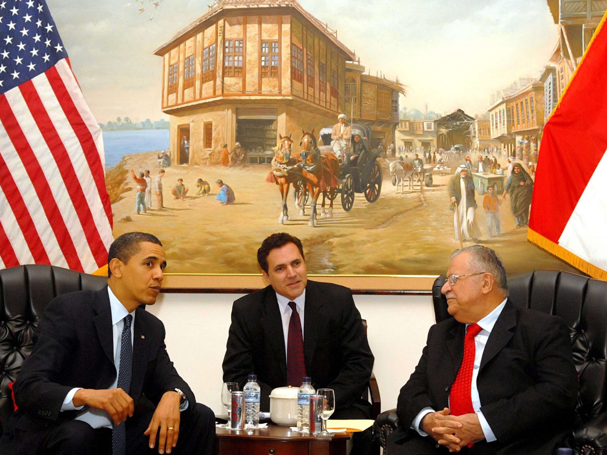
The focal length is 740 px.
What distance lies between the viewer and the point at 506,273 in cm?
387

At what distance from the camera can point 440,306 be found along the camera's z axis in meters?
3.77

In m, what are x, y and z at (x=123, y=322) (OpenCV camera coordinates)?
(-0.84, 0.45, 3.49)

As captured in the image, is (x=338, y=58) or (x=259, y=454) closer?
(x=259, y=454)

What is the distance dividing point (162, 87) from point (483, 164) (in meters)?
2.09

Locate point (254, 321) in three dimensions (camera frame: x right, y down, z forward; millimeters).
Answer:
(-266, 516, 4049)

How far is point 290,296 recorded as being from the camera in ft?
13.2

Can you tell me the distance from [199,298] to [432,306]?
1458mm

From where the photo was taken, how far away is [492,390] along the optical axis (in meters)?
3.17

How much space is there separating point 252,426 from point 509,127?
2.34 meters

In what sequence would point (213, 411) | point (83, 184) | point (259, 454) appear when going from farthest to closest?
1. point (83, 184)
2. point (213, 411)
3. point (259, 454)

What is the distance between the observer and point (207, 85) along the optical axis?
4776 millimetres

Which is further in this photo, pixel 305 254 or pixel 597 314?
pixel 305 254

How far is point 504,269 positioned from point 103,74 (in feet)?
9.22

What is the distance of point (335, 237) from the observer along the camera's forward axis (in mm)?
4559

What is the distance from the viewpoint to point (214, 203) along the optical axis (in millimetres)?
4675

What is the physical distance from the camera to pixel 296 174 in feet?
15.1

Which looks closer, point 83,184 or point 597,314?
point 597,314

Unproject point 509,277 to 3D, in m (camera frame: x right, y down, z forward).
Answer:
(1.11, 0.27, 3.99)

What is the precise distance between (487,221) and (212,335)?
1.84 metres

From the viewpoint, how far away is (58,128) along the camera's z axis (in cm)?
465

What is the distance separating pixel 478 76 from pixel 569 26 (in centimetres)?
59

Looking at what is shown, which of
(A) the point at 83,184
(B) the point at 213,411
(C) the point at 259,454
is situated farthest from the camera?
(A) the point at 83,184
